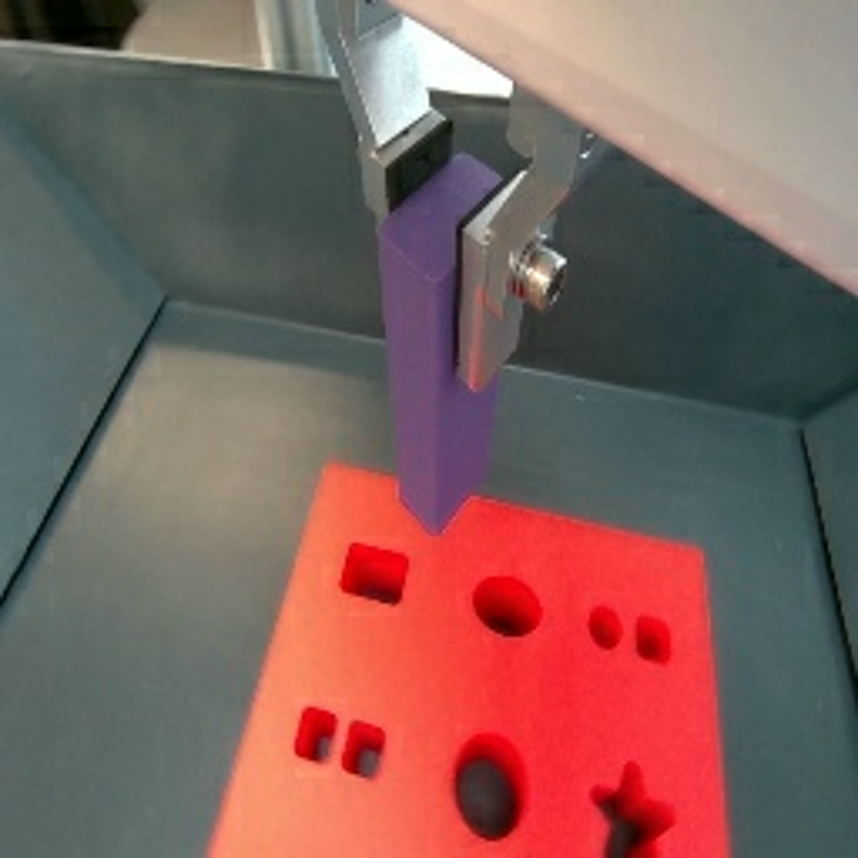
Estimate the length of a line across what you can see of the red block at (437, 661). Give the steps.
Real size ~ 23.3 cm
Edge pixels: (266, 661), (712, 661)
Size in the image = 712 - 266 = 446 px
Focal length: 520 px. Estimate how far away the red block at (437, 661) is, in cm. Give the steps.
Distance from the camera = focal length * real size / size in the image = 520 * 23.3 / 446 = 27.2 cm
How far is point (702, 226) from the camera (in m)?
0.35
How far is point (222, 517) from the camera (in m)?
0.37
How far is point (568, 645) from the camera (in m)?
0.28
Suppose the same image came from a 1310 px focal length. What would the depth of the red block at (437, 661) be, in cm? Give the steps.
Distance from the camera = focal length * real size / size in the image = 1310 * 23.3 / 446 = 68.4 cm
